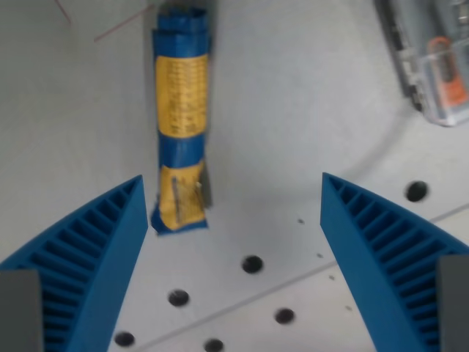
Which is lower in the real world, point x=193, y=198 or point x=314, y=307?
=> Point x=314, y=307.
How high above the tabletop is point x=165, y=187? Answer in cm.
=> ~3.1cm.
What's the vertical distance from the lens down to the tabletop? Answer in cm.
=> ~30.3cm.
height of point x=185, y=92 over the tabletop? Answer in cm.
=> ~3.4cm.
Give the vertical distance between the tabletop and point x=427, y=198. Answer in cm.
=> ~0.0cm.
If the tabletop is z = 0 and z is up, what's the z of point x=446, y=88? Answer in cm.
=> ~1.9cm.
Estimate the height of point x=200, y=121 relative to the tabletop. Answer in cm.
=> ~2.9cm.
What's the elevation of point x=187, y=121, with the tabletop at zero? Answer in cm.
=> ~3.4cm.
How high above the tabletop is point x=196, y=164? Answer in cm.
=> ~2.9cm.
